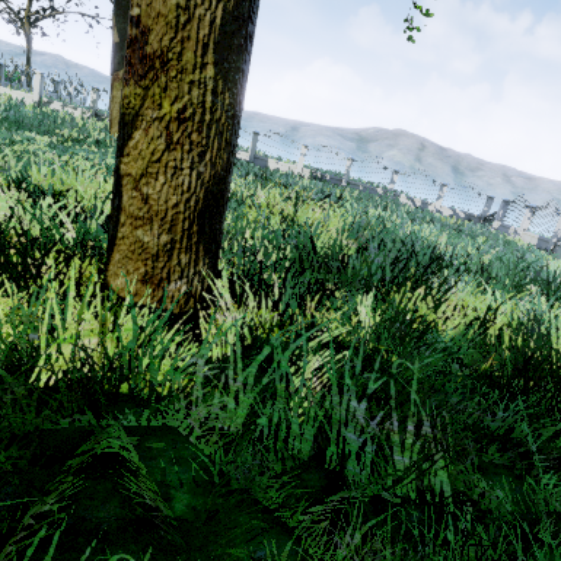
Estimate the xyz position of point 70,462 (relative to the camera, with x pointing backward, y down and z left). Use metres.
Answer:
(-2.31, 0.91, 1.03)

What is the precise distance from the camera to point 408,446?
278 cm

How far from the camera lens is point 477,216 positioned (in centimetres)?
3005

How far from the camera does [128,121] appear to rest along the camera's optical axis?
11.4 ft

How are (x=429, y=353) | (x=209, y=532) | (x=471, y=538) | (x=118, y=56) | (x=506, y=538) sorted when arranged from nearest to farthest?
(x=209, y=532)
(x=471, y=538)
(x=506, y=538)
(x=429, y=353)
(x=118, y=56)

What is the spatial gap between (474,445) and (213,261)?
2.43 m

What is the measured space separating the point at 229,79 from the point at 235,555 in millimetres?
2985

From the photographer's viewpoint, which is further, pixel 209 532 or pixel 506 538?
pixel 506 538

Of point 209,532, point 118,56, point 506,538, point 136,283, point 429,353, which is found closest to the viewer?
point 209,532

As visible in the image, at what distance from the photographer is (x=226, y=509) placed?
89.4 inches

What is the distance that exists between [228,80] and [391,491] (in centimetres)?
294

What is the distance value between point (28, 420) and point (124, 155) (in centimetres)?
198

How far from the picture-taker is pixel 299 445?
2802 mm

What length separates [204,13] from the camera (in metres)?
3.17

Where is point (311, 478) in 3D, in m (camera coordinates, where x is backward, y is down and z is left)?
(-2.63, 1.16, -0.18)

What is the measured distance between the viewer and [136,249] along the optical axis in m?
3.70

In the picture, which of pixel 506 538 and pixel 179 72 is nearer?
pixel 506 538

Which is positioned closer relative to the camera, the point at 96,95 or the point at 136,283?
the point at 136,283

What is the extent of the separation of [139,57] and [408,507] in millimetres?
3337

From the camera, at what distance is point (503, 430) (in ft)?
11.8

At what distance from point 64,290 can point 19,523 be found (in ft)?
7.46

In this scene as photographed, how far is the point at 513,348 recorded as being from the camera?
5.68 meters

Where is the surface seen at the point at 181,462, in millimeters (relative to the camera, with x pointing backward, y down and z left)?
(-2527, 1003, 537)
